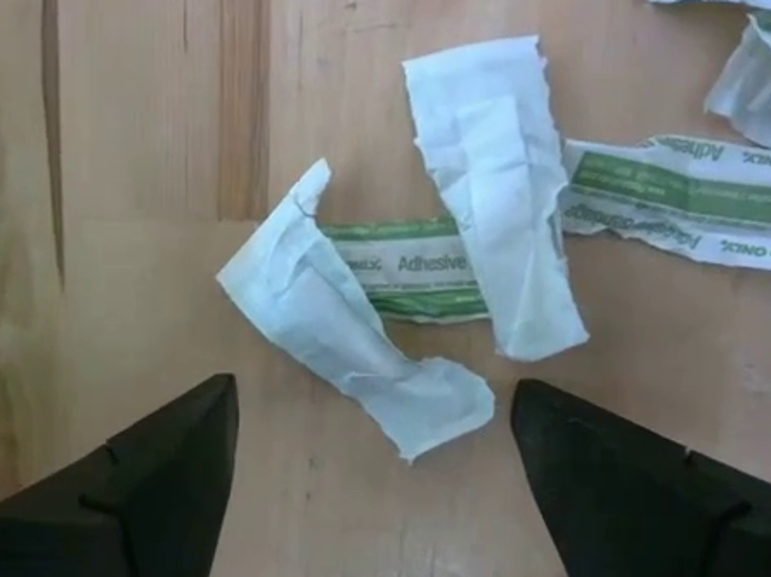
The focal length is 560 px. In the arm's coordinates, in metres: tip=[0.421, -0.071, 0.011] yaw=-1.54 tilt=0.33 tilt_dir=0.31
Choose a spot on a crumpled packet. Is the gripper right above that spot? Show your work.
Crumpled packet: pixel (380, 300)
Going straight down, the gripper lands at: (384, 402)
Gap right in the image ≈ 0.000 m
Gap up in the image ≈ 0.020 m
Image right, in the arm's axes = (cos(yaw), sin(yaw)) = (cos(-1.54), sin(-1.54)) = (0.031, -1.000)
Image up, in the arm's axes = (-sin(yaw), cos(yaw)) = (1.000, 0.031)
Move = gap right * image right + gap up * image up = 0.000 * (0.031, -1.000) + 0.020 * (1.000, 0.031) = (0.020, 0.001) m
New position = tip + move = (0.421, -0.071) + (0.020, 0.001) = (0.441, -0.070) m
Distance to move = sqrt(0.020^2 + 0.001^2) = 0.02002 m
Lined up (within 0.02 m)? 0.02002 >= 0.02, so no
